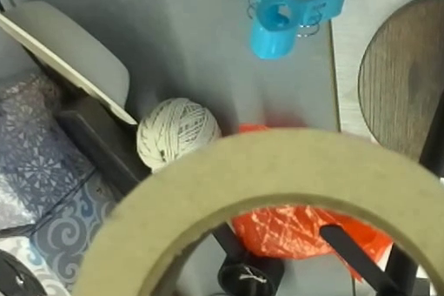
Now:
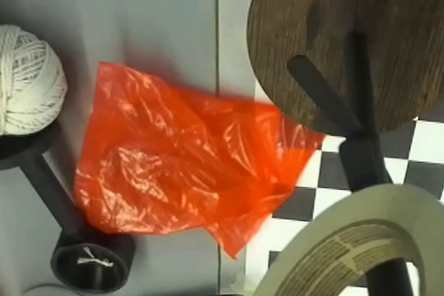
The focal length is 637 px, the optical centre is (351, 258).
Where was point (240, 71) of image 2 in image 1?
[356, 123]
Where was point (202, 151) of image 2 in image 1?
hidden
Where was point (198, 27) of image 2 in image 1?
[320, 89]
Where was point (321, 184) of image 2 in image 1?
hidden
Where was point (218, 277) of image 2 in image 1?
out of view
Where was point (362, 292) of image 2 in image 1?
out of view
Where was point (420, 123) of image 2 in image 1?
out of view
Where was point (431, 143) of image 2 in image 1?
out of view
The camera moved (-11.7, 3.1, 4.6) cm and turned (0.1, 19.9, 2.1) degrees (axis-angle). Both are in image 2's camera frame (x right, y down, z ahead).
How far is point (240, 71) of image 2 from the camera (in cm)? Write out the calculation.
In image 1: (356, 123)
Lens distortion: small
With the camera's turn undone = (356, 123) rotated by (-0.1, -19.9, -2.1) degrees = (121, 120)
Parallax in x = 121 - 240 = -119 px
Pixels from centre = 121 - 351 = -230 px
Depth = (focal length × move right - pixels from centre × move ahead) / parallax = (637 × (-11.7) - (-230) × 4.6) / (-119) = (-7452.9 - (-1058)) / (-119) = -6394.9 / (-119) = 53.7 cm
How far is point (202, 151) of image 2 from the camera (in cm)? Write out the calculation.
In image 1: hidden, so can't triangulate
Depth ≈ 55.3 cm
